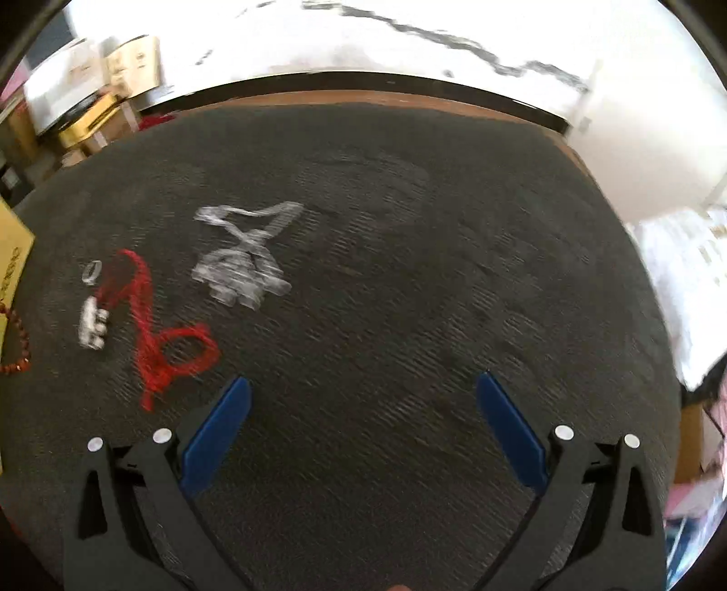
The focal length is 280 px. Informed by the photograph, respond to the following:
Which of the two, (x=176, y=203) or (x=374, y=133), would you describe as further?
(x=374, y=133)

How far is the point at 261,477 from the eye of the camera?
9.3 cm

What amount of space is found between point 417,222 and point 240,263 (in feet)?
0.329

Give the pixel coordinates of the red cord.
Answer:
(168, 346)

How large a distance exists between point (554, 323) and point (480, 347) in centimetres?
5.2

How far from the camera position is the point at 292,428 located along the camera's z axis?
0.104 meters

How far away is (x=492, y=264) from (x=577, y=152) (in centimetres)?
159.8

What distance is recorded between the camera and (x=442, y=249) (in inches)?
5.73

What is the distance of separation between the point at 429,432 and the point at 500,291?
0.265 ft

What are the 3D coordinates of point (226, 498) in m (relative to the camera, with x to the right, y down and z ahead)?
(-0.061, 0.088, 0.086)

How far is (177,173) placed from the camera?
16.9 centimetres

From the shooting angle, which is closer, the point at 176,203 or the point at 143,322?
the point at 143,322

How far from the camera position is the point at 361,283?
0.134 m

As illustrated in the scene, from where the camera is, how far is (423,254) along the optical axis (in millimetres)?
143

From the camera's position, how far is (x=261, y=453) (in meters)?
0.098

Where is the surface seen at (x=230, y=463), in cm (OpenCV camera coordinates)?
(-5.8, 7.1, 9.4)

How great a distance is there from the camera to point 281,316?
12.5cm

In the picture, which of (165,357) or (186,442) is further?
(165,357)
